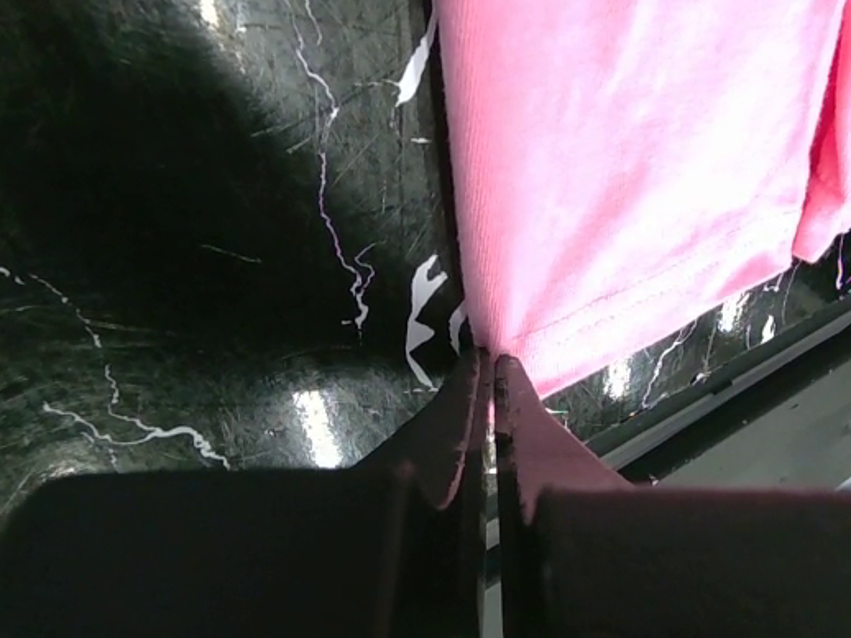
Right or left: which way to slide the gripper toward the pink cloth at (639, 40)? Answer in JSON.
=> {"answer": "right"}
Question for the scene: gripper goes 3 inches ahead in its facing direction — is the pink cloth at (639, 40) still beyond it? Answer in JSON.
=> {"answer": false}
